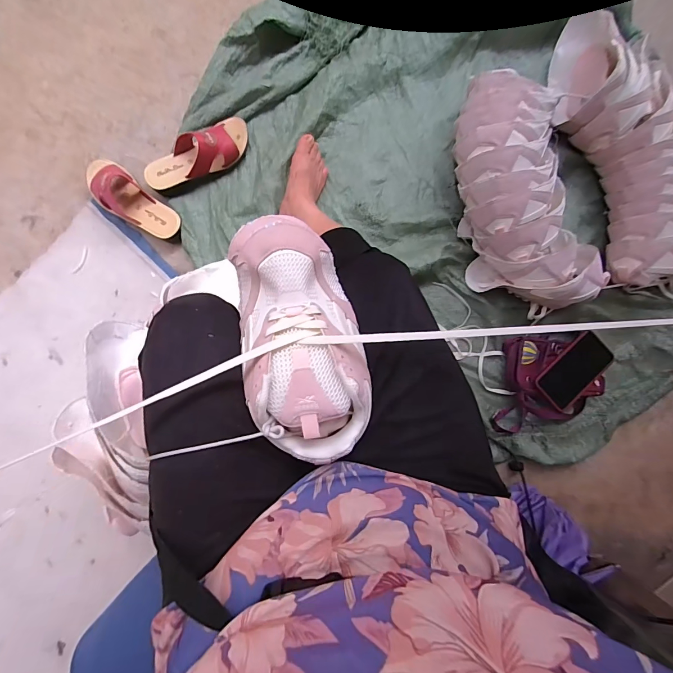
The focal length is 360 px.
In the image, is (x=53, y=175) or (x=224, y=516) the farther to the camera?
(x=53, y=175)

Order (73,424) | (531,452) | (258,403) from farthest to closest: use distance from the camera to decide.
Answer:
(531,452) > (73,424) > (258,403)

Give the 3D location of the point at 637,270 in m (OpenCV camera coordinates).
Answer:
(0.568, -0.124, 0.685)

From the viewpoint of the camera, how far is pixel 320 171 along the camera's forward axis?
0.755 m

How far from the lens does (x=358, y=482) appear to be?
35.6cm

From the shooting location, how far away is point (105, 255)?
0.751 m

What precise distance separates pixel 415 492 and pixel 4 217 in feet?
3.124

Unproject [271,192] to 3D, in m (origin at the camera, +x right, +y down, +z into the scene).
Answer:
(-0.132, -0.291, 0.736)

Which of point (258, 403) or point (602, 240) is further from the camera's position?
point (602, 240)

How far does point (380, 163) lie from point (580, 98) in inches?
16.38

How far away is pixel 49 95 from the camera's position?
2.558 feet

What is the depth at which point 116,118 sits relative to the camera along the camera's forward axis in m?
0.776

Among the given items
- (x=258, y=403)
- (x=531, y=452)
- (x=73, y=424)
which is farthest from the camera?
(x=531, y=452)

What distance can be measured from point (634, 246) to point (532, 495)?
0.512m

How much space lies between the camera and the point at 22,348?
2.429 feet

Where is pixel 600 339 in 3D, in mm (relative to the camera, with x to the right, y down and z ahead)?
(553, 6, 759)

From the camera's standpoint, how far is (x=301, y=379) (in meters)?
0.339

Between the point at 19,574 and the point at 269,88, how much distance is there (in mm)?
1077

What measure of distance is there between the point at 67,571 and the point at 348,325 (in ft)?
2.597

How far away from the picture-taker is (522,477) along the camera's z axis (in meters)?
0.712

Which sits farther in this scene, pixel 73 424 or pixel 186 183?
pixel 186 183

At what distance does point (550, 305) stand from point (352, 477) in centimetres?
56.5

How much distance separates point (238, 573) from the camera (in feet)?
0.942
